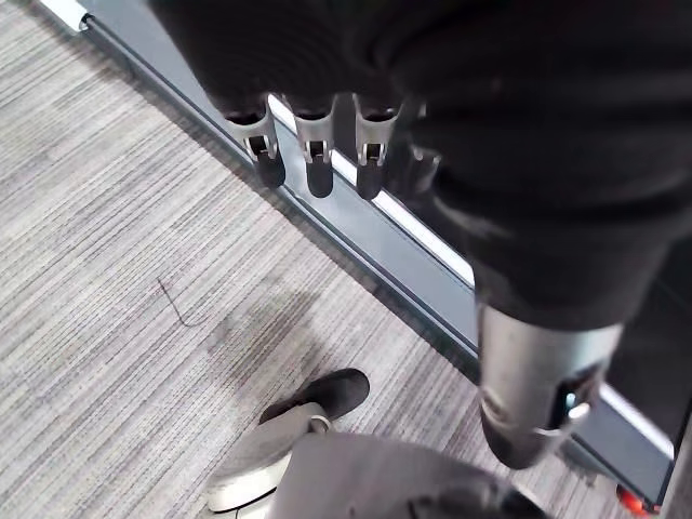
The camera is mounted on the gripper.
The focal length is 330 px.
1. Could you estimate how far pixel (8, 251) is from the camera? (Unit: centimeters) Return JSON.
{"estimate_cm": 51.4}
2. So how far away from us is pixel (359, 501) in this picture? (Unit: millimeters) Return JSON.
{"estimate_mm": 215}
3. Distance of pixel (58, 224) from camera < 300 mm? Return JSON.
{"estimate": false}
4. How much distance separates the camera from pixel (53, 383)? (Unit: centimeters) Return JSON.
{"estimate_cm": 47.8}
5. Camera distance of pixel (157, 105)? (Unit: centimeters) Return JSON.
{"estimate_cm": 63.3}
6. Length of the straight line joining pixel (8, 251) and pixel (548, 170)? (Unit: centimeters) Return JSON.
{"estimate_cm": 74.3}
